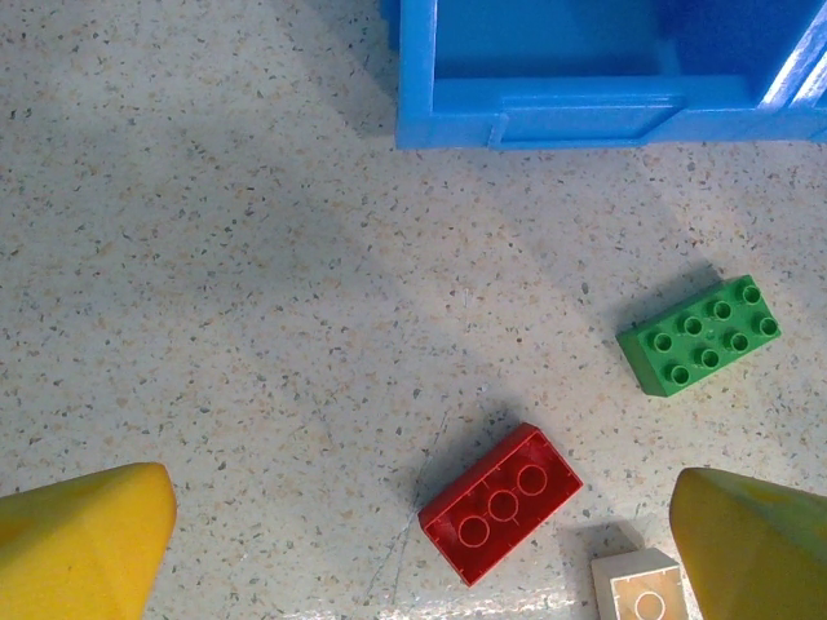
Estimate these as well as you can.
Would the red lego at (495,504) make it through a 20 mm-wide passage? (yes/no)
No

Would the green lego at (721,323) make it through a 18 mm-wide passage? (yes/no)
No

What's the physical length of the green lego at (721,323)? Answer in a sentence.
It's 65 mm long.

How far from the camera would you say the green lego at (721,323) is? Answer in a sentence.
It's about 225 mm away.

How big is the red lego at (495,504) along its longest side? Answer in a sentence.
My estimate is 63 mm.

